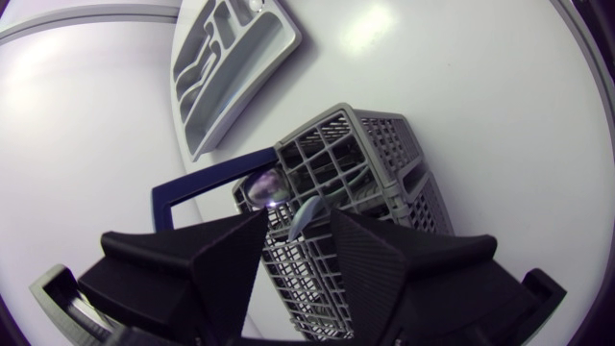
The spot at 249,88: how much farther than the upright spoon at pixel 264,187 (millimetres)? Answer: 147
From where this photo was taken, how far away is the spot at 463,145 (millimetres)? Answer: 160
What's the distance between the spot at 463,82 and the upright spoon at pixel 264,187 (millimetres)? Answer: 196
What's the camera depth reading for the spot at 410,119 (millimetres)? Answer: 193
Say which is more distant from the camera: the spot at 463,82 or the spot at 332,81. Answer: spot at 332,81
How far is the spot at 296,173 from where the picture was taken (millimetres)? Answer: 145
